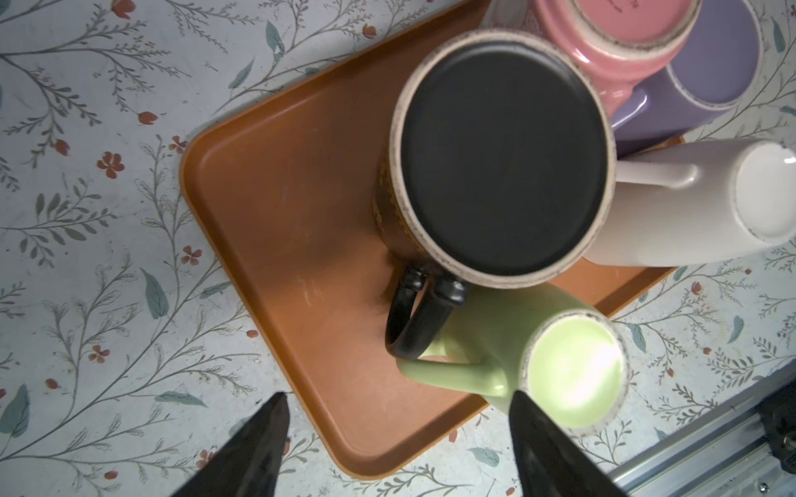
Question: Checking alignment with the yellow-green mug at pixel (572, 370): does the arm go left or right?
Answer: right

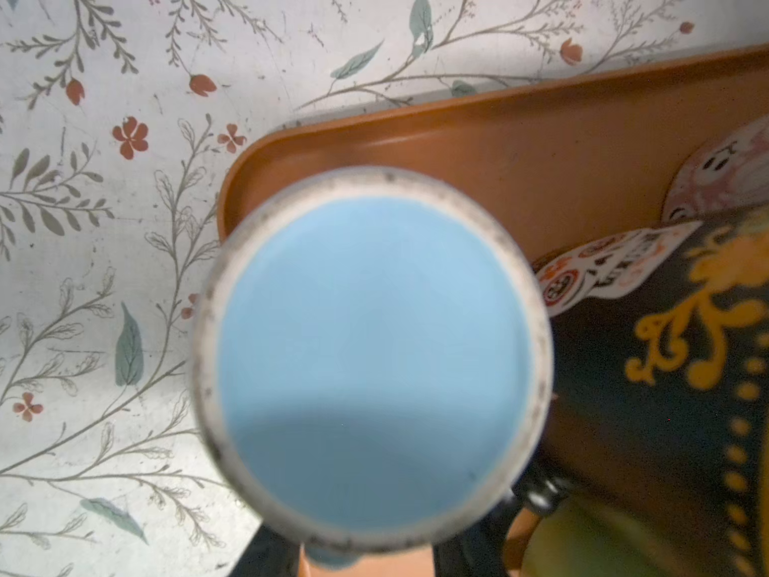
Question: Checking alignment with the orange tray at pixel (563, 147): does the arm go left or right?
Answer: right

